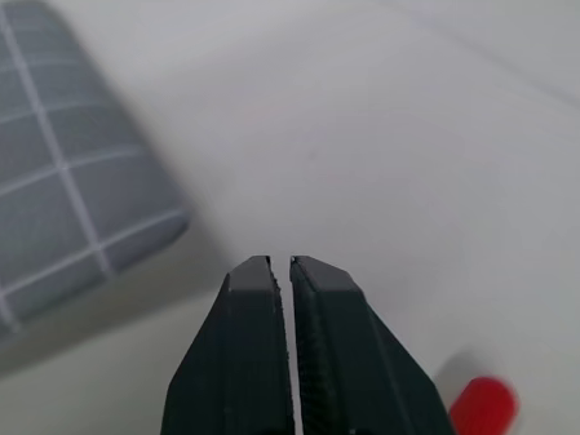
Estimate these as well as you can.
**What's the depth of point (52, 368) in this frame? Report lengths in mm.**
The depth is 163 mm.

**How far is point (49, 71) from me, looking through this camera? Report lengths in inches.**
Roughly 8.9 in.

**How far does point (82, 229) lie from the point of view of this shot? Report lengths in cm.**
Around 16.7 cm.

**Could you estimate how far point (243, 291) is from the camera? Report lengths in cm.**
7.8 cm, roughly.

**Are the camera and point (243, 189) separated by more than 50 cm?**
no

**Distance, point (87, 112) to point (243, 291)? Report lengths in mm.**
Estimated: 165 mm.

